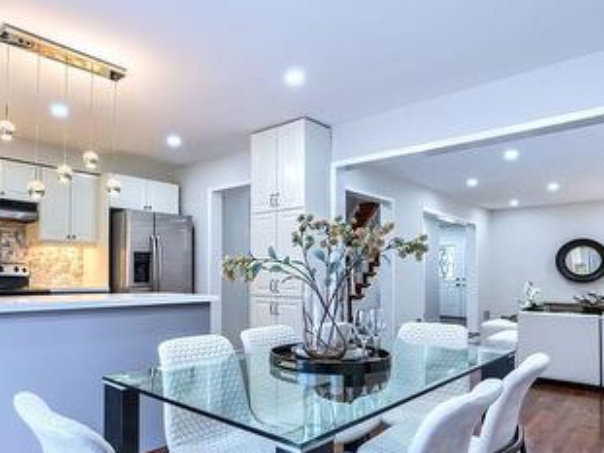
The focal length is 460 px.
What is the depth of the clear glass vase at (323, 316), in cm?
198.9
